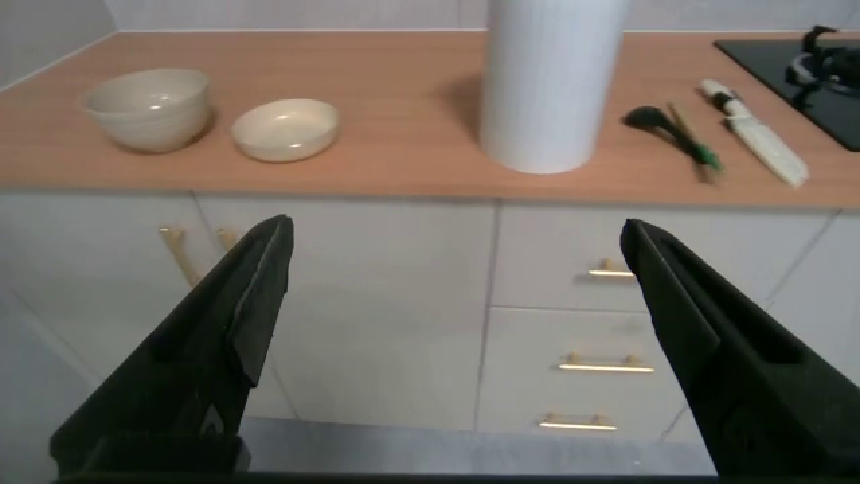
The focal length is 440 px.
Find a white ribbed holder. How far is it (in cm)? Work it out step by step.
Position in the image: (548, 81)
Edge pixels: (482, 80), (607, 89)
Size in the image = sqrt((607 - 482)^2 + (89 - 80)^2) = 125 px
Real size: about 13.0 cm
Depth = focal length * real size / size in the image = 440 * 13.0 / 125 = 45.8 cm
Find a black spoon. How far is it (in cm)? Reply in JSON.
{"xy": [651, 120], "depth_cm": 57.1}
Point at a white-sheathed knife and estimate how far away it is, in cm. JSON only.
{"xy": [751, 128], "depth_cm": 56.1}
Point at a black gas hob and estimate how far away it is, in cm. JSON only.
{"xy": [820, 67], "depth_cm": 70.3}
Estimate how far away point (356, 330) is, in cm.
73.1
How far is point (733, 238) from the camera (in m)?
0.541
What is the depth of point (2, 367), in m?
0.749
